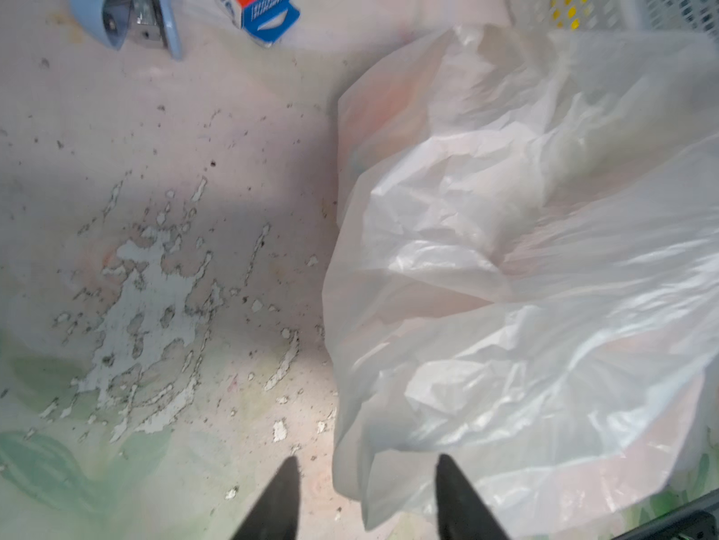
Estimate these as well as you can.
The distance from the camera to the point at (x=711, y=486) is 15 inches.
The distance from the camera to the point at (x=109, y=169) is 7 inches.
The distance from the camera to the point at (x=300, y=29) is 9 inches.
